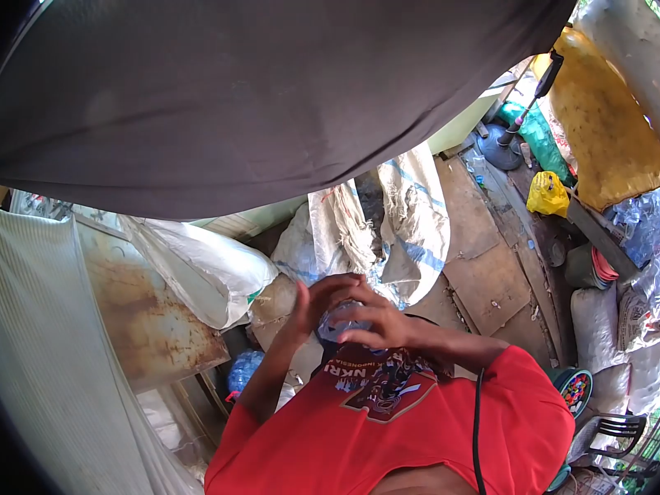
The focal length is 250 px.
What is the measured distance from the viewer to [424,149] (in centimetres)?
85.0

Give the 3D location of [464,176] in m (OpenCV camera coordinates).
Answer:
(0.867, -0.452, 1.434)

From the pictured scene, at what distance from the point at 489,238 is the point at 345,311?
1.428 m

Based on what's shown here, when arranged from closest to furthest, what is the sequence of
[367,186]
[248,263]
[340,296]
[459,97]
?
[340,296] → [459,97] → [248,263] → [367,186]

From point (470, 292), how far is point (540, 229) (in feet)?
2.388

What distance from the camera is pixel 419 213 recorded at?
984mm

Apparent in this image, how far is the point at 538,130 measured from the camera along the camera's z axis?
3.958ft

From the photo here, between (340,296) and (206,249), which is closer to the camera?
(340,296)

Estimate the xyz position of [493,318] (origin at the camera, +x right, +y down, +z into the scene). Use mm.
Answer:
(979, 451, 1264)

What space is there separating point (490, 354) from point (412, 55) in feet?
2.455

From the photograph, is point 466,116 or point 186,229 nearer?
point 186,229

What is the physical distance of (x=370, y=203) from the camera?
1311mm

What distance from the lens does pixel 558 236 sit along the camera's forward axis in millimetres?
1298

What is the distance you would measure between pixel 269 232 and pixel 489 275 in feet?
4.628

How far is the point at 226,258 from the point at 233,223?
0.319m

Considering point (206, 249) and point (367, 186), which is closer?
point (206, 249)

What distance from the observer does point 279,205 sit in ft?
4.389

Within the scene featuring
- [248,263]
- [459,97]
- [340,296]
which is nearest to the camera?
[340,296]

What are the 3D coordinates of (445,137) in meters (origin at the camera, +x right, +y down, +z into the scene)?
(0.693, -0.665, 1.311)

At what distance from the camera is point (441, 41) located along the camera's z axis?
505 mm

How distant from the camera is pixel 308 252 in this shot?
1.294 metres

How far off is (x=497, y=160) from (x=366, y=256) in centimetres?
127.3

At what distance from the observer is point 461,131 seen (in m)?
1.276
